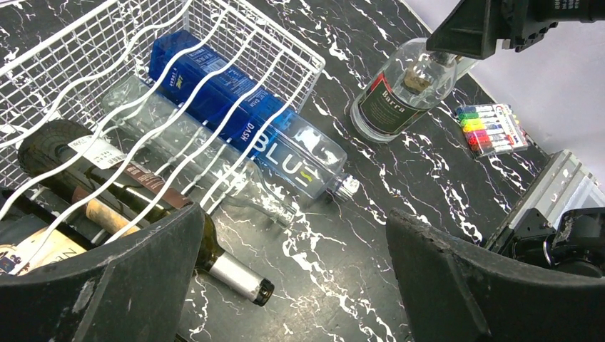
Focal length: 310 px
### Relative to the blue bottle at (295, 149), is the dark wine bottle at (26, 221) on the left or the right in the image?
A: right
B: left
B

### In the displayed image, does the dark wine bottle at (26, 221) lie down or up relative to the blue bottle at (295, 149)?
A: down
B: up
A

